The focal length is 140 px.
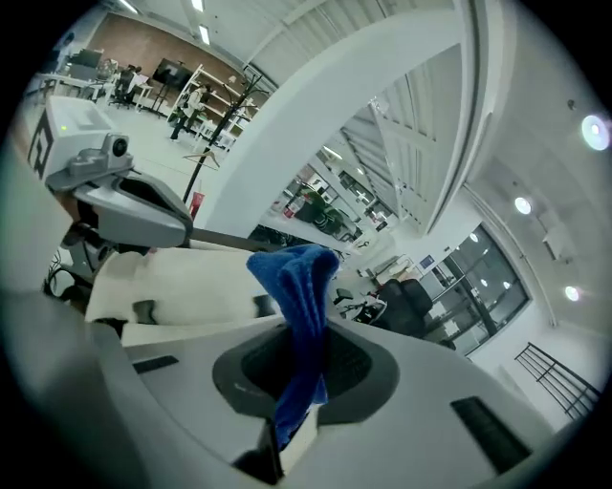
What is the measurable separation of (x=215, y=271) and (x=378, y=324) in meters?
1.25

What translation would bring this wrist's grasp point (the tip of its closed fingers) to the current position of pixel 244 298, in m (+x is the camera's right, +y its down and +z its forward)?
(-0.086, 0.021, 0.080)

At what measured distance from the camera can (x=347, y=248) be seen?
189.4 cm

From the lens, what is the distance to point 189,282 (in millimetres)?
157

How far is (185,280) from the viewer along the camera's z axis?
15.4cm

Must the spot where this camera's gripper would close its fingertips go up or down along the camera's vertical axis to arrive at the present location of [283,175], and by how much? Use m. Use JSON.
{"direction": "up", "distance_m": 0.331}

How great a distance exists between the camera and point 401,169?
268.0 centimetres

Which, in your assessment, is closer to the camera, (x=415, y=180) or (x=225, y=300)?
(x=225, y=300)

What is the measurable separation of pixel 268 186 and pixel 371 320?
1.20 meters

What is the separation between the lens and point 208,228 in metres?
0.54

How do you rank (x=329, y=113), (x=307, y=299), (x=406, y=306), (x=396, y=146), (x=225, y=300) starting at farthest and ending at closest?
(x=396, y=146), (x=406, y=306), (x=329, y=113), (x=225, y=300), (x=307, y=299)

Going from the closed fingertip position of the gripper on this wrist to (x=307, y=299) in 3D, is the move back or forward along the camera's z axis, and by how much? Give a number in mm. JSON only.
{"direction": "back", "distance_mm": 21}

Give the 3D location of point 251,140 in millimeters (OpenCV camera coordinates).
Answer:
(-188, -337, 381)

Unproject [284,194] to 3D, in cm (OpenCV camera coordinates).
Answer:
(-14.1, -28.9, 76.9)

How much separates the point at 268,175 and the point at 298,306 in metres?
0.53

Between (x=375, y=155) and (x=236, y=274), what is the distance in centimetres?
130.8

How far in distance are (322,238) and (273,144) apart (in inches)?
40.71

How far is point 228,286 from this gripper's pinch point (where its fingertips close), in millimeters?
134

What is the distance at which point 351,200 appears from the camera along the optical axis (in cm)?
101.3

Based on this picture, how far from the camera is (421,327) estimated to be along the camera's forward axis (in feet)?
2.92

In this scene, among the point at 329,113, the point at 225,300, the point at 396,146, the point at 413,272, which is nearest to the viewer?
the point at 225,300

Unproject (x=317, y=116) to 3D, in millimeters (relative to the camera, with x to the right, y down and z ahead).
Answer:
(28, -438, 390)

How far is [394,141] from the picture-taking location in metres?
2.05

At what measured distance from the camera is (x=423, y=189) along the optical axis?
98.96 inches

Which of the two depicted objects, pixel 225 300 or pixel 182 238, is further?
pixel 225 300

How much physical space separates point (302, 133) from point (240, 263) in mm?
470

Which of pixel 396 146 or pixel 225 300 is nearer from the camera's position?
pixel 225 300
